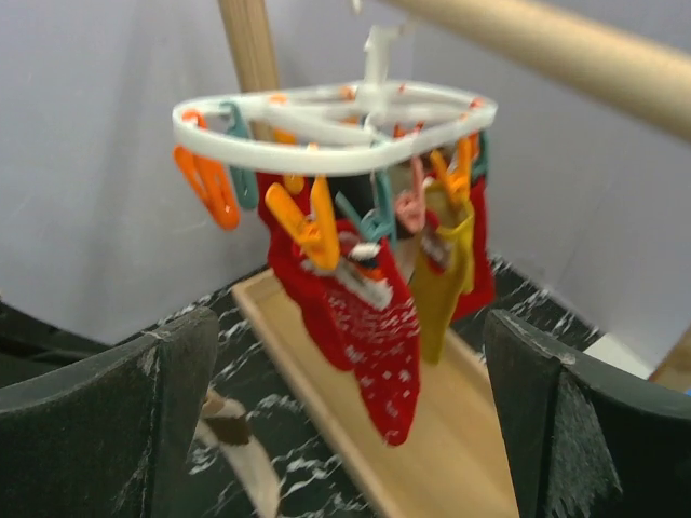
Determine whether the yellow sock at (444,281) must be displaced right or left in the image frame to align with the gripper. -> Left
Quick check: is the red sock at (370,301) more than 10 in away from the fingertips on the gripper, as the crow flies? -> No
